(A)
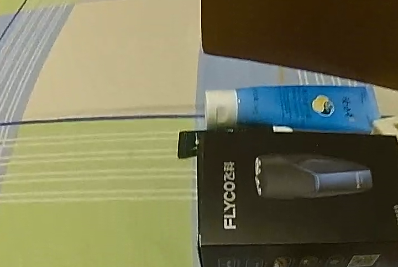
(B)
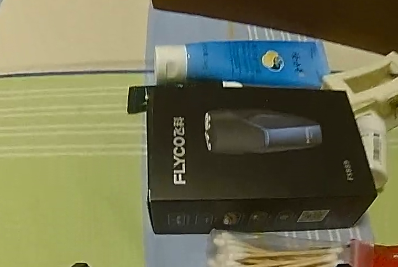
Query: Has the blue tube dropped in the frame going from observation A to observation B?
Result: no
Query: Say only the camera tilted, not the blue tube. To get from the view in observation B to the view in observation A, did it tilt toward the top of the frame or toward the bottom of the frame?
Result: toward the top of the frame
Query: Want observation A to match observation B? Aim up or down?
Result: down
